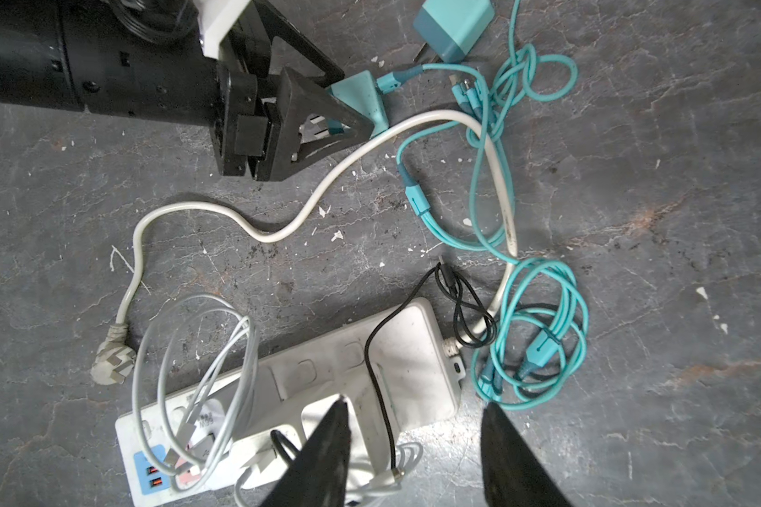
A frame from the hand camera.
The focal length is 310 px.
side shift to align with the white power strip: 0.08m to the left.
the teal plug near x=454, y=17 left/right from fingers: 0.03m to the right.
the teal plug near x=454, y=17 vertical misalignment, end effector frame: 0.12m up.
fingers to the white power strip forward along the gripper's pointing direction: 0.11m.
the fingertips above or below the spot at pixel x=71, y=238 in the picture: Below.
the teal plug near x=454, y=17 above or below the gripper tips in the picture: Above.
